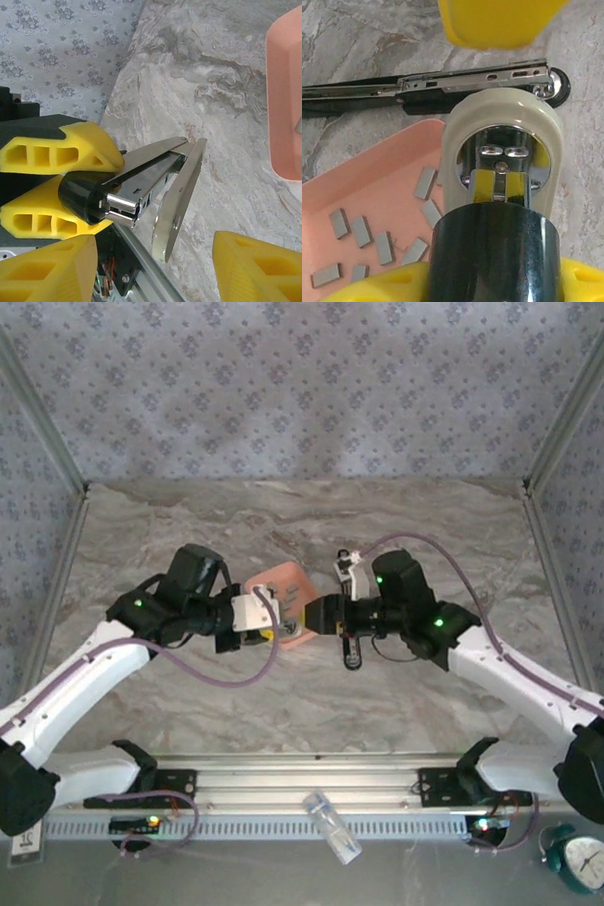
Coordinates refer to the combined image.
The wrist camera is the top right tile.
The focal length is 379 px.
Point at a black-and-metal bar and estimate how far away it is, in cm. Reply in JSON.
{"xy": [421, 90], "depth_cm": 33.0}
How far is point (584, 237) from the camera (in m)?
0.28
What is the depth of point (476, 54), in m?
0.36
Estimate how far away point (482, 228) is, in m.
0.07
